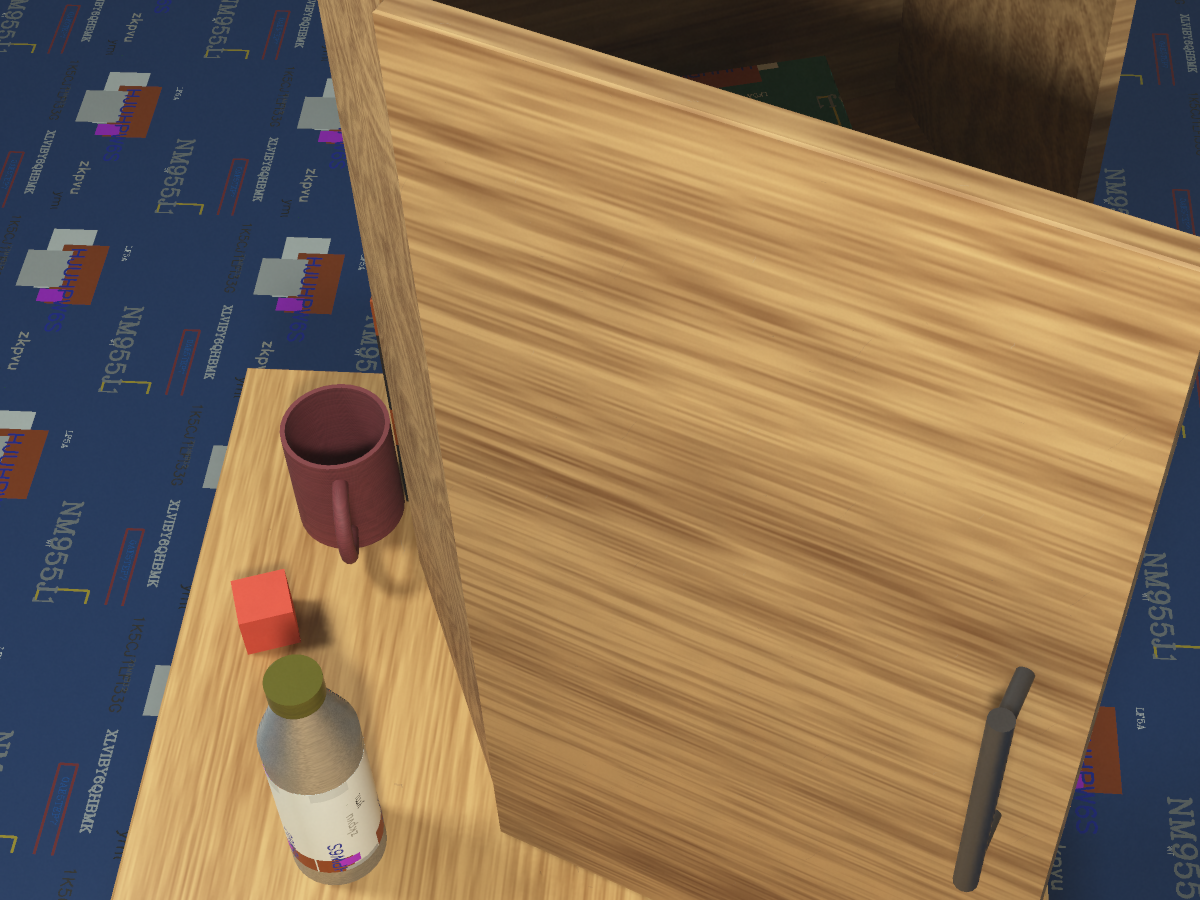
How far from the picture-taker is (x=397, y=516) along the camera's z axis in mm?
1272

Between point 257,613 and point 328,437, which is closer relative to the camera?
point 257,613

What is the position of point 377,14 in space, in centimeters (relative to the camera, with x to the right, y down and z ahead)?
(-7.5, -14.7, 68.5)

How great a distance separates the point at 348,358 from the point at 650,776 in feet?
4.50

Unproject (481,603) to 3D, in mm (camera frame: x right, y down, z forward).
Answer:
(-56, 72, 952)

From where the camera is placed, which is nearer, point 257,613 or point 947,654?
point 947,654

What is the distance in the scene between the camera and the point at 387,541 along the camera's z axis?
1.27 meters

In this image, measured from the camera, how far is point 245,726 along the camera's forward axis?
1.19 meters

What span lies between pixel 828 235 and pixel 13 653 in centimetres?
158.8

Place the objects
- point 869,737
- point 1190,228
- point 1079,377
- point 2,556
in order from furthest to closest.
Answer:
point 1190,228
point 2,556
point 869,737
point 1079,377

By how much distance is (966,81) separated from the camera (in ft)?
3.21

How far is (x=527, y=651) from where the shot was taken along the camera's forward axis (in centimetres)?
96.5

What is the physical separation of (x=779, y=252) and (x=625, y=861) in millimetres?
501

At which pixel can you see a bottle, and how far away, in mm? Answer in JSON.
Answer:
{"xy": [319, 774], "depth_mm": 1030}

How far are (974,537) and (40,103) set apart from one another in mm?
2104

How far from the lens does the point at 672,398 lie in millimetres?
764

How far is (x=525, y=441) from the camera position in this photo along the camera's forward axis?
0.83m

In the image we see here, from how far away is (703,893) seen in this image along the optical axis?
1.07m
